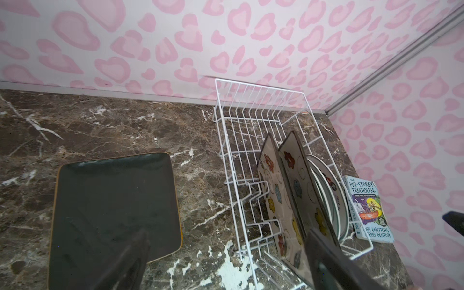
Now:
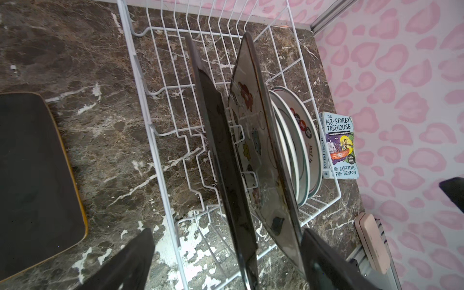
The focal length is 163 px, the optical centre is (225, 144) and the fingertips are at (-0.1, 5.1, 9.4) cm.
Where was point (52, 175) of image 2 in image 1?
[168, 201]
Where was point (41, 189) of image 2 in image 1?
[162, 209]
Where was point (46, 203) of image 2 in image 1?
[162, 219]
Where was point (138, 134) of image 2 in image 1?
[211, 181]
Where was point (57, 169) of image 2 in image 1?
[171, 198]
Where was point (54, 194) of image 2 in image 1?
[167, 214]
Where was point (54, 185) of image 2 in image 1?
[168, 208]
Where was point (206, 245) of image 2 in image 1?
[255, 280]
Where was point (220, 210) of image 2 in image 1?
[266, 249]
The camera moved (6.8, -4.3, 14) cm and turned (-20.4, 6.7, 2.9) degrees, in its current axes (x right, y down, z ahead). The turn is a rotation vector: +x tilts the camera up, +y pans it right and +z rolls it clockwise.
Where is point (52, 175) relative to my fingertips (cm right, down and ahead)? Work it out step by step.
In image 1: (168, 201)
Lens distortion: small
With the camera's turn undone = (168, 201) rotated by (20.4, -6.7, -2.9) degrees = (151, 145)
Disparity in x = 151 - 52 = 99 px
Pixels from centre = 151 - 225 = -74 px
Depth = (focal length × move right - pixels from centre × move ahead) / disparity = (163 × 6.8 - (-74) × 14) / 99 = (1108.4 - (-1036)) / 99 = 2144.4 / 99 = 21.7 cm
Right of the camera ≈ -23.2 cm
Down from the camera ≈ 3.9 cm
Offset = (right, down, depth) - fingertips = (-23.2, 3.9, 21.7) - (-0.1, 5.1, 9.4) = (-23.1, -1.2, 12.3) cm
Between the fingers? no
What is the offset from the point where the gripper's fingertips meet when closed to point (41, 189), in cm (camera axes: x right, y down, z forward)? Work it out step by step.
In image 1: (162, 209)
Lens distortion: small
With the camera's turn undone = (162, 209) rotated by (20.4, -6.7, -2.9) degrees = (147, 153)
Disparity in x = 147 - 41 = 106 px
Pixels from centre = 147 - 225 = -78 px
Depth = (focal length × move right - pixels from centre × move ahead) / disparity = (163 × 6.8 - (-78) × 14) / 106 = (1108.4 - (-1092)) / 106 = 2200.4 / 106 = 20.8 cm
Right of the camera ≈ -23.6 cm
Down from the camera ≈ 5.4 cm
Offset = (right, down, depth) - fingertips = (-23.6, 5.4, 20.8) - (-0.1, 5.1, 9.4) = (-23.5, 0.3, 11.4) cm
Between the fingers? no
